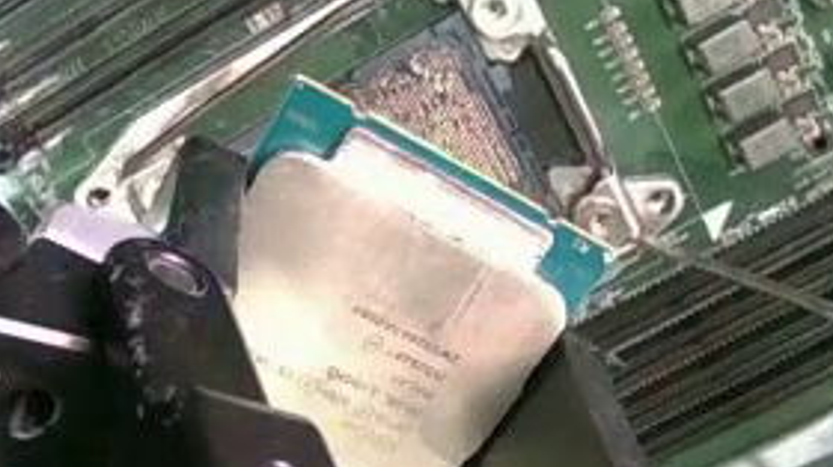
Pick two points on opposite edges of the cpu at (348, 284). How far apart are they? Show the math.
True size ≈ 4.3 cm
Edge pixels: (241, 200), (506, 407)
Size in the image = sqrt((506 - 241)^2 + (407 - 200)^2) = 336 px
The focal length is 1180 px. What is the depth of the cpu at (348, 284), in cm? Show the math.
Depth = focal length * true size / size in the image = 1180 * 4.3 / 336 = 15.1 cm
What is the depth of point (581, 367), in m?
0.142
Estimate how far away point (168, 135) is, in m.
0.223
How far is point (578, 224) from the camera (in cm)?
23.0
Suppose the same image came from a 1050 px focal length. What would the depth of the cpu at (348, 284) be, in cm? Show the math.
Depth = focal length * true size / size in the image = 1050 * 4.3 / 336 = 13.4 cm
